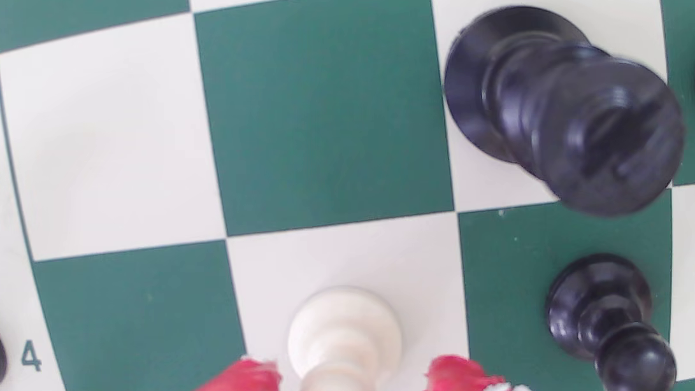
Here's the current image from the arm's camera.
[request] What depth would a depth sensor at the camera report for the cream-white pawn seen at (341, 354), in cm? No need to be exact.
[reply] 12 centimeters
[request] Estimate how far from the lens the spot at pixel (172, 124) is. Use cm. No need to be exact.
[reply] 13 centimeters
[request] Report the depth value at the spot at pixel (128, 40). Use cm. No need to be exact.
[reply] 12 centimeters
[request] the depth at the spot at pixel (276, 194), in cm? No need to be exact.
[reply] 13 centimeters
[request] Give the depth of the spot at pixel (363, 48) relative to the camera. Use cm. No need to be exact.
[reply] 12 centimeters
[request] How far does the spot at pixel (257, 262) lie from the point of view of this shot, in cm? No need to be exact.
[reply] 13 centimeters
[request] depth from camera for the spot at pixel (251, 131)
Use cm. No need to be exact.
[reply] 13 centimeters
